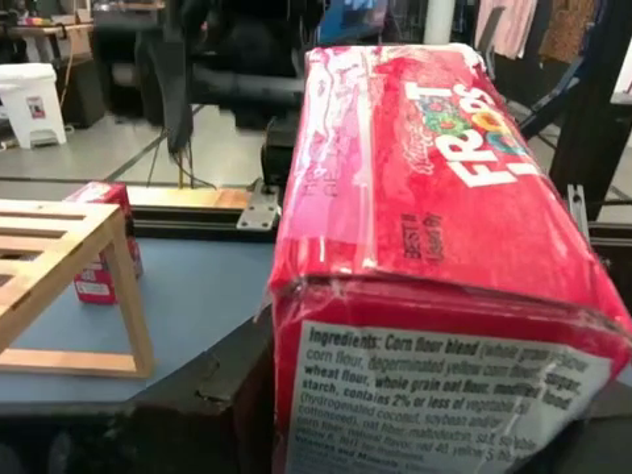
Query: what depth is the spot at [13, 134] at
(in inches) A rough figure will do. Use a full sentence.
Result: Looking through the camera, the spot at [13, 134] is about 143 inches away.
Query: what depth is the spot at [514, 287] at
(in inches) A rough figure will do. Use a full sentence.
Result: Looking through the camera, the spot at [514, 287] is about 2 inches away.
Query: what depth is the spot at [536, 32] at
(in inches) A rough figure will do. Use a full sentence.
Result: Looking through the camera, the spot at [536, 32] is about 173 inches away.
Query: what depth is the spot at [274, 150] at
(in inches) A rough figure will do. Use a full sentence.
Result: Looking through the camera, the spot at [274, 150] is about 21 inches away.
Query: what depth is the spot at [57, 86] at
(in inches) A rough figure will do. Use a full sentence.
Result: Looking through the camera, the spot at [57, 86] is about 144 inches away.
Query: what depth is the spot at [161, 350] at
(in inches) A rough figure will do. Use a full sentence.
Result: Looking through the camera, the spot at [161, 350] is about 17 inches away.
